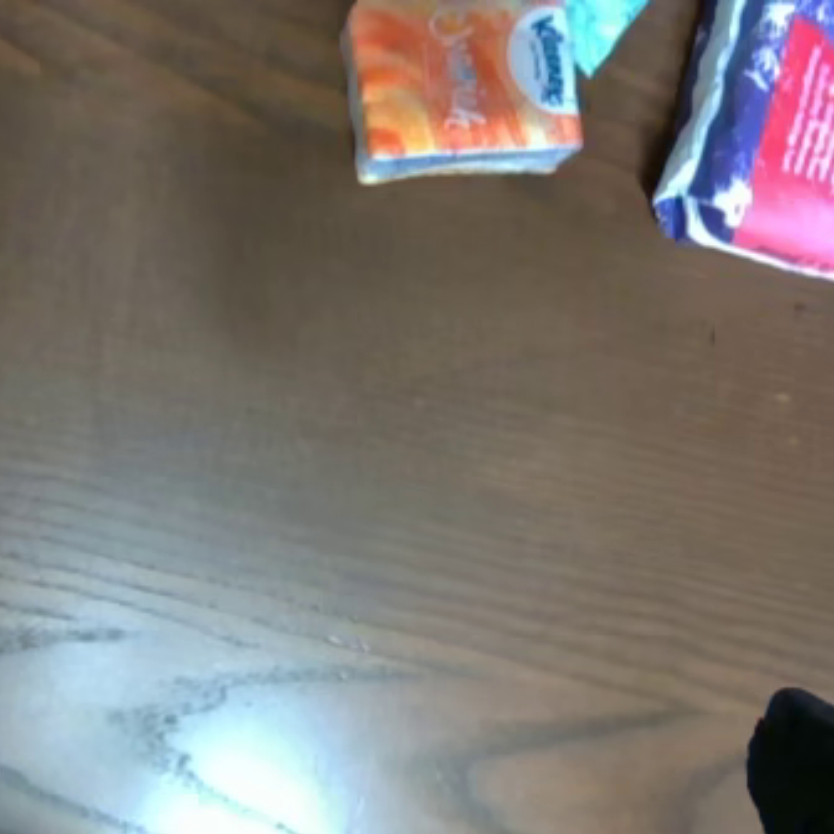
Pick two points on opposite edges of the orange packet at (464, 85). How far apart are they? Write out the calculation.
Real size ≈ 7.0 cm
Edge pixels: (351, 92), (574, 79)
Size in the image = √((574 − 351)² + (92 − 79)²) = 223 px
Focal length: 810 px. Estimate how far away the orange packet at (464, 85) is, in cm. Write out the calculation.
Depth = focal length × real size ÷ size in the image = 810 × 7.0 ÷ 223 = 25.4 cm
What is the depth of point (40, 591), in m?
0.28
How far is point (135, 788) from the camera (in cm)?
28.7
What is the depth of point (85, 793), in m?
0.28
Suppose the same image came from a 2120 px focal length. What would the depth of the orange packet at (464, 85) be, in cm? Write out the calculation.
Depth = focal length × real size ÷ size in the image = 2120 × 7.0 ÷ 223 = 66.5 cm
